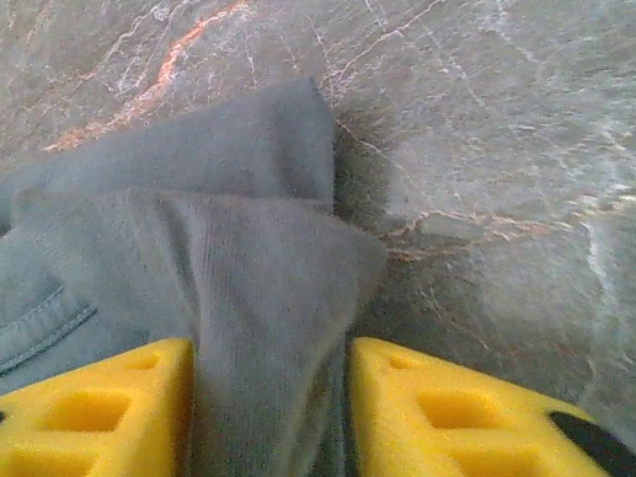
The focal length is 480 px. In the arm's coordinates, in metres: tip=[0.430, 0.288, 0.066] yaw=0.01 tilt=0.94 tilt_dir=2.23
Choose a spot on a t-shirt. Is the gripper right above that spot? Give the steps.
T-shirt: at (255, 295)
Where the gripper would land: (273, 361)
Gap right in the picture: about 0.002 m
Gap up in the picture: about 0.012 m
Picture right, in the arm's axes = (cos(yaw), sin(yaw)) = (cos(0.01), sin(0.01)) = (1.000, 0.010)
Picture up, in the arm's axes = (-sin(yaw), cos(yaw)) = (-0.010, 1.000)
Move = gap right * picture right + gap up * picture up = 0.002 * (1.000, 0.010) + 0.012 * (-0.010, 1.000) = (0.002, 0.012) m
New position = tip + move = (0.430, 0.288) + (0.002, 0.012) = (0.432, 0.300) m
Distance to move = sqrt(0.002^2 + 0.012^2) = 0.012 m
Lined up (within 0.02 m)? 0.012 < 0.02, so yes
